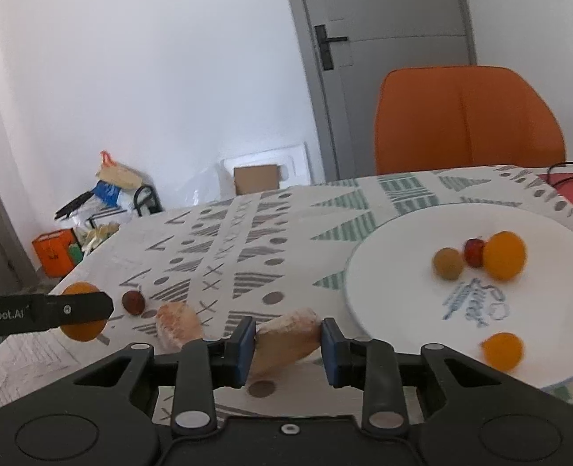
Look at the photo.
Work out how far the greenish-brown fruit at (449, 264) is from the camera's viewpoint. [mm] Roughly 239 millimeters.
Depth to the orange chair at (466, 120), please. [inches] Looks like 25.8 inches.
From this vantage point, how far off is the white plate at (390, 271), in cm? I'd say 25.0 centimeters.
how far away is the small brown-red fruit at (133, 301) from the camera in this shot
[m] Maybe 0.298 meters.
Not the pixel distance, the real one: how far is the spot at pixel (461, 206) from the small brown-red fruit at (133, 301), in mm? About 329 millimeters, straight-line.
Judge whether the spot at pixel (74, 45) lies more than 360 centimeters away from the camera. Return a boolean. False
